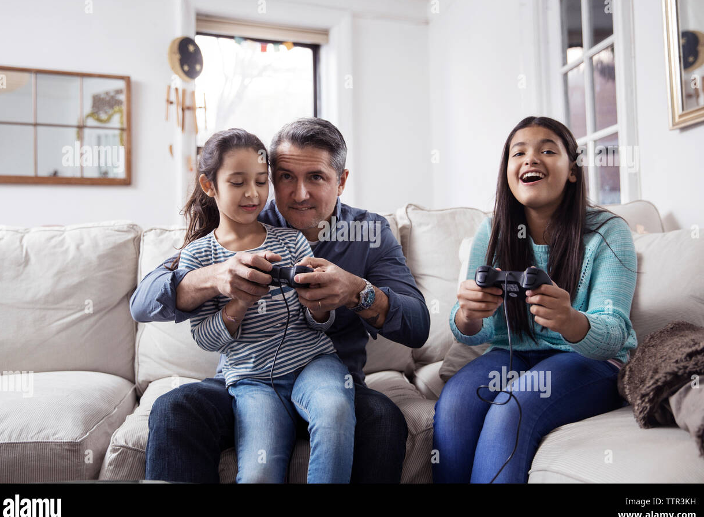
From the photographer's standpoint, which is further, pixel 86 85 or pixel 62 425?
pixel 86 85

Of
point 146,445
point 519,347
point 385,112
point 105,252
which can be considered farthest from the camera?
point 385,112

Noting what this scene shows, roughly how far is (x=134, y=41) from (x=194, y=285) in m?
3.00

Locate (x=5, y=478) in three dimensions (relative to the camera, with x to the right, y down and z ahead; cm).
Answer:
(-72, 46, 108)

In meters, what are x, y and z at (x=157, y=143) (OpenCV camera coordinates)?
(-1.32, -0.78, 3.54)

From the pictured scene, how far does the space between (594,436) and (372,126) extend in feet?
10.8

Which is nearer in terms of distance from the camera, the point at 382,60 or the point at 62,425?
the point at 62,425

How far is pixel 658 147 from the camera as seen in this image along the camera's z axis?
2.00 m

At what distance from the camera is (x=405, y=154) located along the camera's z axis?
406 centimetres

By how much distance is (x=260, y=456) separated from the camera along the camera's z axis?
0.99 meters

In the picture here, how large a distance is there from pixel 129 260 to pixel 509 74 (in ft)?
7.74

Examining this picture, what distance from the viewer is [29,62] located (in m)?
3.31

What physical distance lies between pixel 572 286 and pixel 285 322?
686mm

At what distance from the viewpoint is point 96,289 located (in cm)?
161

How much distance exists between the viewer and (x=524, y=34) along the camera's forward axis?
9.45 feet

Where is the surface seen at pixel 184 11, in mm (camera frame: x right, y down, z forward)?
(-1141, -1685, 3561)

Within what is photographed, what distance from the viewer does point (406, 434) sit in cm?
114

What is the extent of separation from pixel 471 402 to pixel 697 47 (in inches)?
59.3

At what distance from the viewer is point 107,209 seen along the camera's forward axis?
343 cm

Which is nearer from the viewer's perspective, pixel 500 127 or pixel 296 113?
pixel 500 127

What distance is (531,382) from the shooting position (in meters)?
1.12

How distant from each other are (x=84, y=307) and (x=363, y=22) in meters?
3.22

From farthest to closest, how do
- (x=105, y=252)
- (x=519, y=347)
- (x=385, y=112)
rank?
(x=385, y=112) → (x=105, y=252) → (x=519, y=347)
